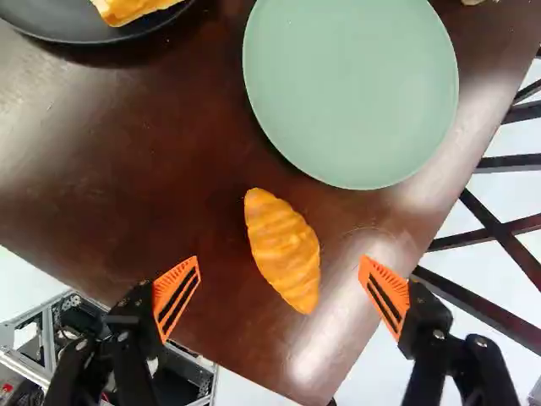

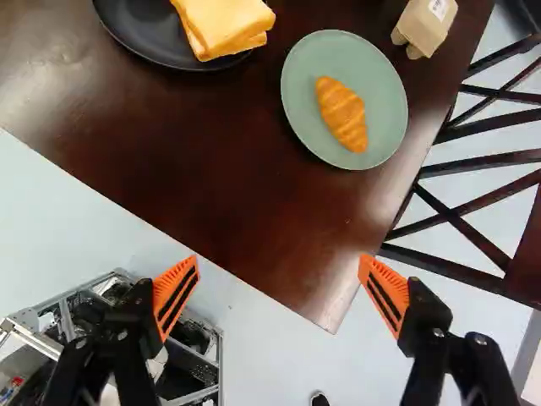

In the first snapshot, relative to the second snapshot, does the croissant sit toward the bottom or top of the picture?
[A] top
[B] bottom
B
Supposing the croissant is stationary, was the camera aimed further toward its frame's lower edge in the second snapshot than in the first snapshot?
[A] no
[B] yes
B
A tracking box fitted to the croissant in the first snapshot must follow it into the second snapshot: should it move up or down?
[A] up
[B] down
A
